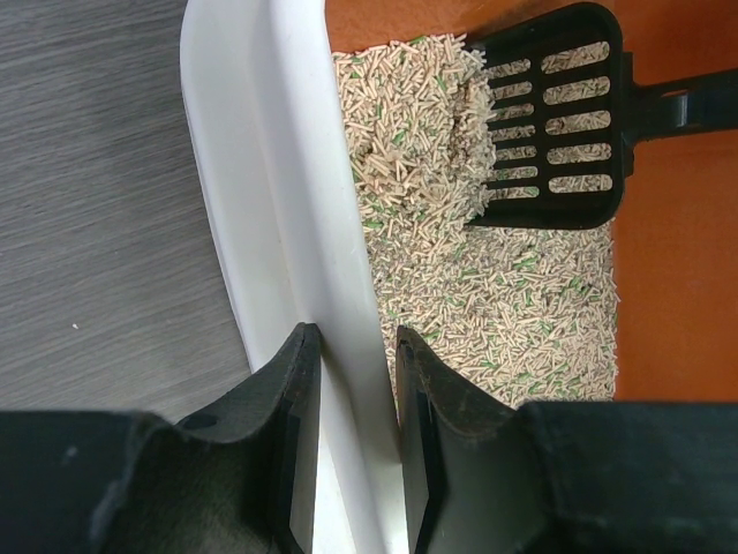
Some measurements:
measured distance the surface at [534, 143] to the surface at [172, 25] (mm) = 202
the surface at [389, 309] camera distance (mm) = 274
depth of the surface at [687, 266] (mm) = 276
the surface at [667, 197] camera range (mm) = 275
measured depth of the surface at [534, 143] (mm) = 248
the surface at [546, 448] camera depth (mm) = 34
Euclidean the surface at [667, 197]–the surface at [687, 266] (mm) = 44
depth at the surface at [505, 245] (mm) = 285
